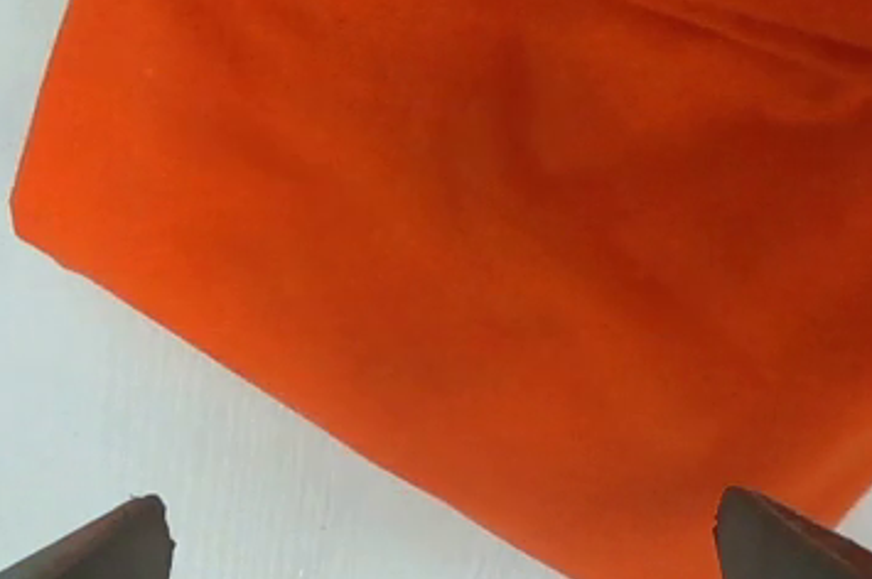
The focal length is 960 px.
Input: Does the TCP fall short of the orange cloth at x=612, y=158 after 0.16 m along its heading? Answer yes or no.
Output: No.
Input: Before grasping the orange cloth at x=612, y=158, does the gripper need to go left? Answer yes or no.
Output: No.
